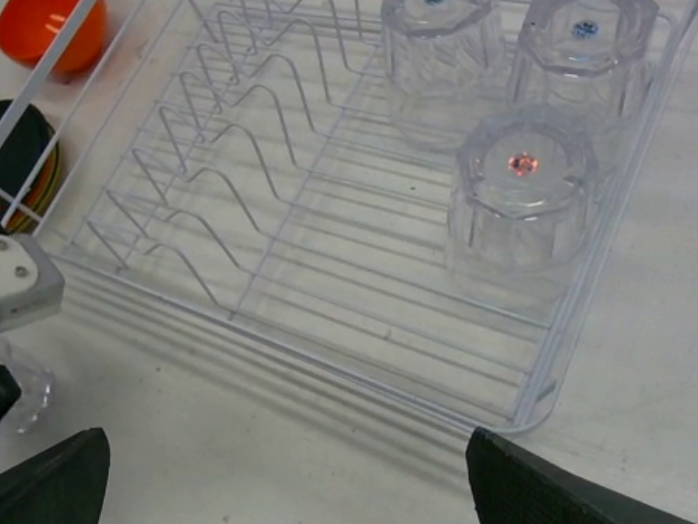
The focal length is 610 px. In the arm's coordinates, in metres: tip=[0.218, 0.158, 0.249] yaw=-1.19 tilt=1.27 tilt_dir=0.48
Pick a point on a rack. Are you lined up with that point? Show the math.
Rack: pixel (293, 317)
Where the gripper would land, going straight down: (414, 518)
Gap right in the image: about -0.074 m
Gap up in the image: about 0.140 m
Image right, in the arm's axes = (cos(yaw), sin(yaw)) = (cos(-1.19), sin(-1.19)) = (0.372, -0.928)
Image up, in the arm's axes = (-sin(yaw), cos(yaw)) = (0.928, 0.372)
Move = gap right * image right + gap up * image up = -0.074 * (0.372, -0.928) + 0.140 * (0.928, 0.372) = (0.102, 0.121) m
New position = tip + move = (0.218, 0.158) + (0.102, 0.121) = (0.320, 0.279) m
Length of the move = sqrt(0.102^2 + 0.121^2) = 0.158 m
Lined up (within 0.02 m)? 0.158 >= 0.02, so no
